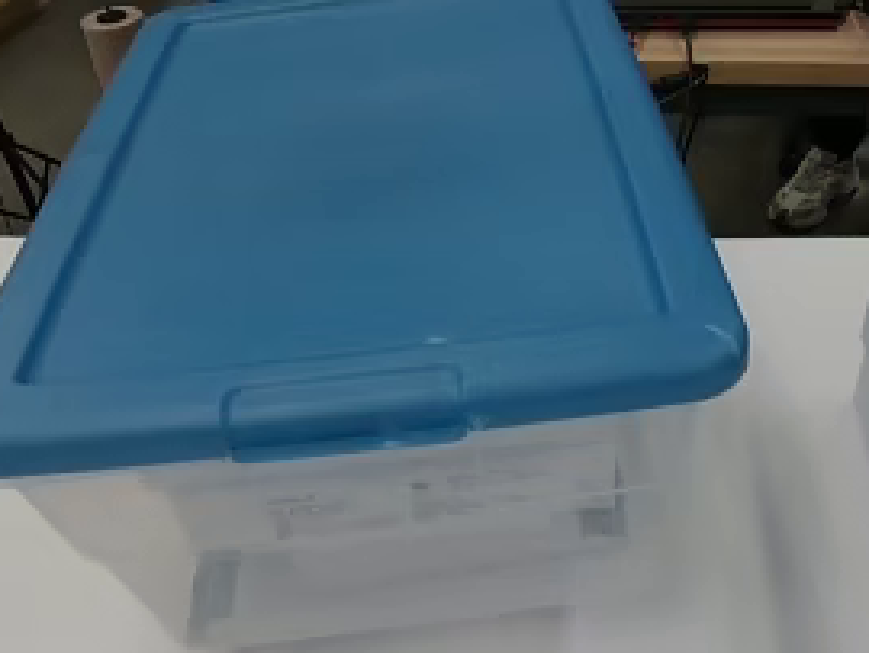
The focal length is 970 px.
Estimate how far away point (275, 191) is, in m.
0.479
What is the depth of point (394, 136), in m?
0.513
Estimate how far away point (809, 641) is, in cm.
49.7
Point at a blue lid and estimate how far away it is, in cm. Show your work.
Pixel: (362, 223)
Endpoints: (27, 247), (692, 201)
Apparent span = √((692 - 27)² + (247 - 201)²) = 667 px
True span ≈ 28.9 cm
Distance from the camera = focal length · true span / apparent span = 970 · 28.9 / 667 = 42.0 cm
